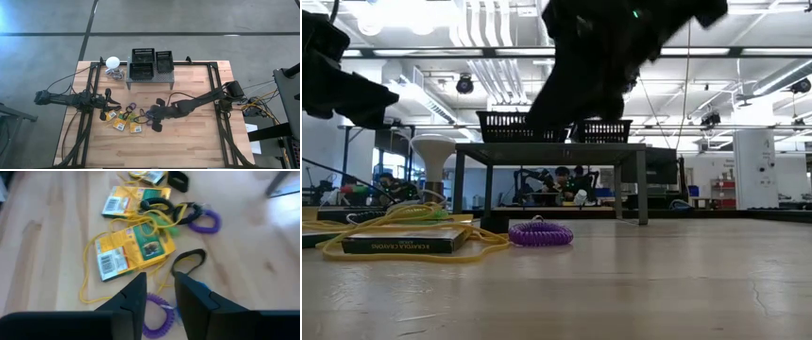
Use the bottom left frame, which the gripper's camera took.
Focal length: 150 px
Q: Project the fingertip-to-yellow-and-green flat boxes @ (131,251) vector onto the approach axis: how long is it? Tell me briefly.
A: 11.7cm or so.
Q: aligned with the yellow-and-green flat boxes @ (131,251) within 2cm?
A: no
